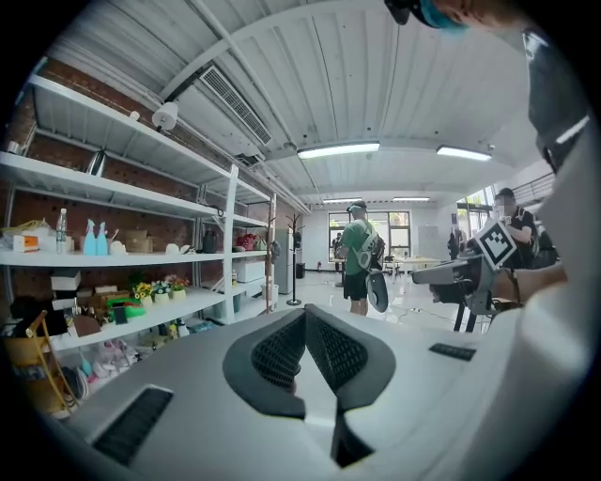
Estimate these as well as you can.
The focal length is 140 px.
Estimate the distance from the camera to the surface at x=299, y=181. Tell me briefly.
3.76 m from the camera.
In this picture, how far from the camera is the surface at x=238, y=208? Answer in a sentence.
The camera is 2.33 m from the surface at x=238, y=208.
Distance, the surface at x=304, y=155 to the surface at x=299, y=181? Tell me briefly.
Roughly 1.86 m.
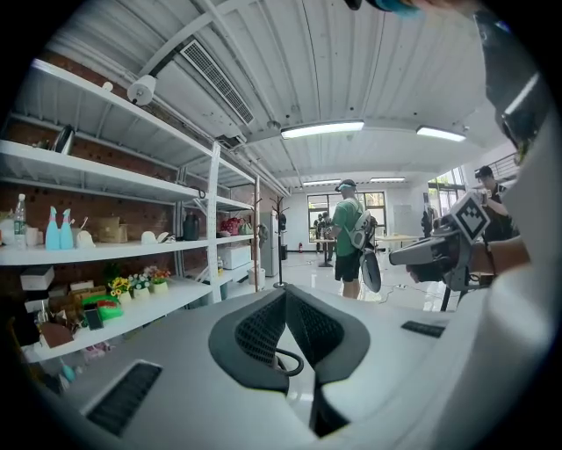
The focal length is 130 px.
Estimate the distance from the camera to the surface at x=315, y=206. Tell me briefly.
5.15 m from the camera.
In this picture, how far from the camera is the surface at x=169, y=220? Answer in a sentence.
The camera is 1.26 m from the surface at x=169, y=220.
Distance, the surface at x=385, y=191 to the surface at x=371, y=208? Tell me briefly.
Roughly 1.00 m.
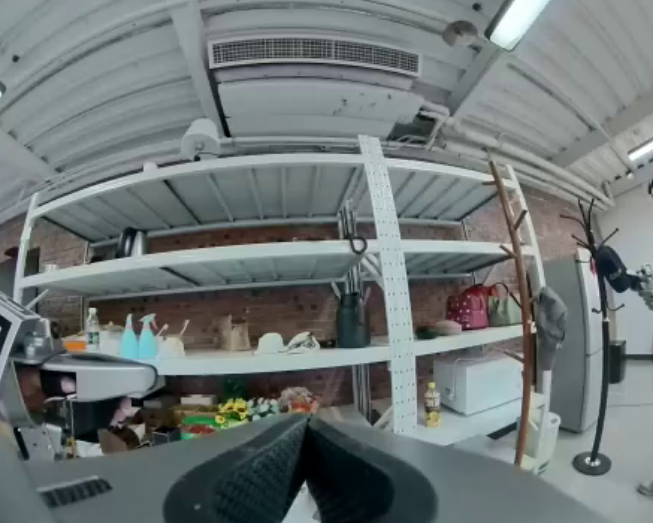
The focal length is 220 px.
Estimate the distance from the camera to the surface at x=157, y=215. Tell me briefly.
1.21 m from the camera.
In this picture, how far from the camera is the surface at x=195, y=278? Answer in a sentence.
The camera is 1.16 m from the surface at x=195, y=278.
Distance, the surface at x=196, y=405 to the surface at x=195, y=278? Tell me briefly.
Roughly 0.74 m.
